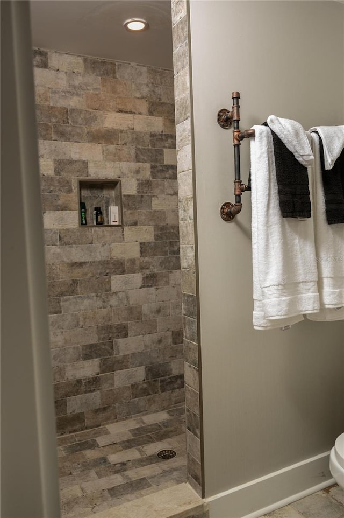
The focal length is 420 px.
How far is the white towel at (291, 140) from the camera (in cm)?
171.0
